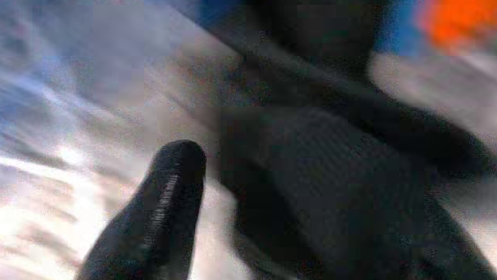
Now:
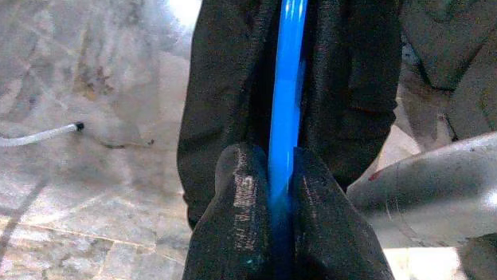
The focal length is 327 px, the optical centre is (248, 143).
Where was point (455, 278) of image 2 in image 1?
out of view
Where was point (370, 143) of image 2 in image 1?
moved
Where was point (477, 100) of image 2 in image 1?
out of view
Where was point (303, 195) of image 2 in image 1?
on the gripper
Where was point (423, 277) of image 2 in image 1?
out of view
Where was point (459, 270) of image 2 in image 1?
out of view
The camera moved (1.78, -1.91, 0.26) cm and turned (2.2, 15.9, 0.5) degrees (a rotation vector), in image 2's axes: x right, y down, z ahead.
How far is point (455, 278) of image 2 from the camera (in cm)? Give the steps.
Match in image 1: out of view, so can't triangulate
Depth ≈ 85.0 cm
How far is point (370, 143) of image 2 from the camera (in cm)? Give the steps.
Match in image 1: it moved, so can't triangulate
Depth ≈ 14.0 cm
